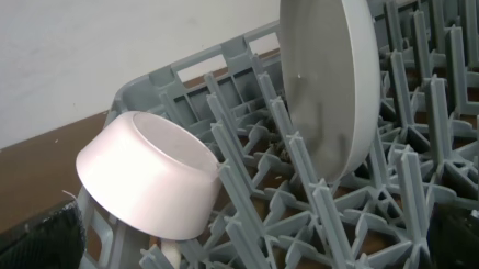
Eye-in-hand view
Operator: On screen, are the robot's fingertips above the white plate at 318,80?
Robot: no
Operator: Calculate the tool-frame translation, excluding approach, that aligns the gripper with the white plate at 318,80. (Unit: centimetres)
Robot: 6.1 centimetres to the right, then 6.1 centimetres down
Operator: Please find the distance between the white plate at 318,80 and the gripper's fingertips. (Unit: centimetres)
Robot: approximately 25.1 centimetres
